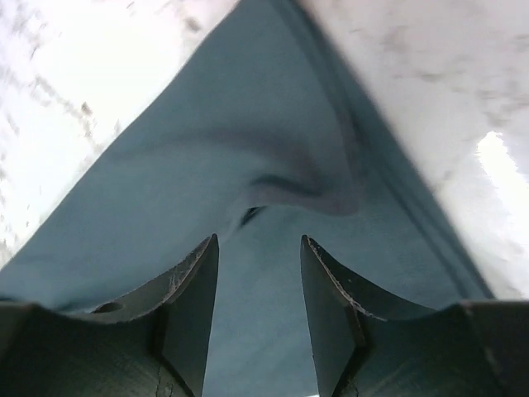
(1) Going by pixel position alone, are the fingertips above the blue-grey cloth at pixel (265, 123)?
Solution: No.
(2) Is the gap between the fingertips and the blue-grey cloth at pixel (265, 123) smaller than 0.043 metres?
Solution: No.
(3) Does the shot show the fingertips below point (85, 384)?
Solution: No.
